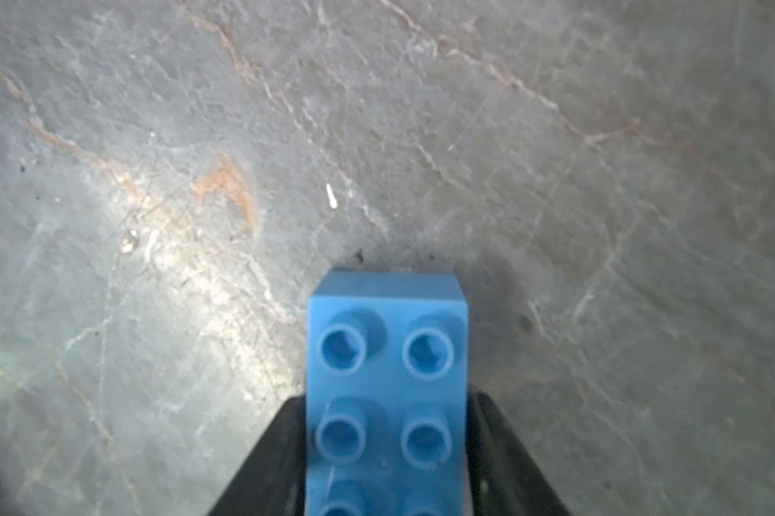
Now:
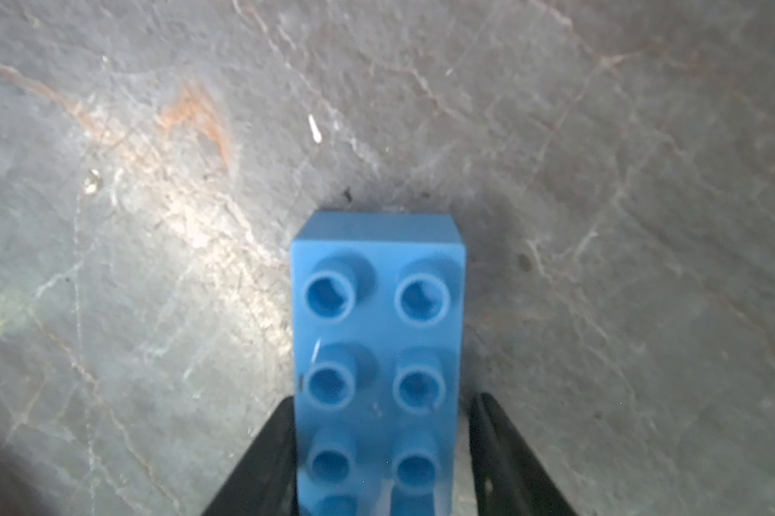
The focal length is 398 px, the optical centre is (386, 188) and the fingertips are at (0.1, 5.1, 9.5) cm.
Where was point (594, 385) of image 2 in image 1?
[601, 451]
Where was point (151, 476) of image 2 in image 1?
out of view
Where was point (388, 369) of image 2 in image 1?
[396, 423]
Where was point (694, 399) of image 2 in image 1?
[704, 469]
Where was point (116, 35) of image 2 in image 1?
[163, 115]
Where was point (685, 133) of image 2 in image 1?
[668, 203]
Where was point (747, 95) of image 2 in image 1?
[721, 169]
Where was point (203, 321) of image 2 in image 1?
[219, 377]
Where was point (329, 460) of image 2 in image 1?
out of view
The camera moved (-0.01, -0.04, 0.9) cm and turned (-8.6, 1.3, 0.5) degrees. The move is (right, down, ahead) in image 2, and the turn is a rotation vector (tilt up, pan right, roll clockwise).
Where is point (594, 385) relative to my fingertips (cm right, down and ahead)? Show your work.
In image 1: (601, 451)
Lens distortion: small
With the camera's turn undone = (601, 451) rotated by (8.6, -1.3, -0.5) degrees = (575, 368)
Parallax in x = 575 − 594 = -19 px
Pixels from centre = 575 − 386 = 189 px
Depth = (focal length × move right − pixels from centre × move ahead) ÷ parallax = (398 × (-0.01) − 189 × 0.9) ÷ (-19) = (-3.98 − 170.1) ÷ (-19) = -174.08 ÷ (-19) = 9.2 cm
Right of the camera ≈ 4.8 cm
Down from the camera ≈ 4.2 cm
From the fingertips = (right, down, depth) − fingertips = (4.8, 4.2, 9.2) − (0.1, 5.1, 9.5) = (4.7, -0.9, -0.3) cm
Is that point where the fingertips would close? maybe
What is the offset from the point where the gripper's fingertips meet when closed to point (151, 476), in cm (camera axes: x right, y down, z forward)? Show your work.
In image 1: out of view, so can't triangulate
Depth by eye ≈ 10.5 cm
Right of the camera ≈ -6.2 cm
Down from the camera ≈ 7.1 cm
From the fingertips = (right, down, depth) − fingertips = (-6.2, 7.1, 10.5) − (0.1, 5.1, 9.5) = (-6.3, 2.0, 1.0) cm
Is that point where the fingertips would close? no
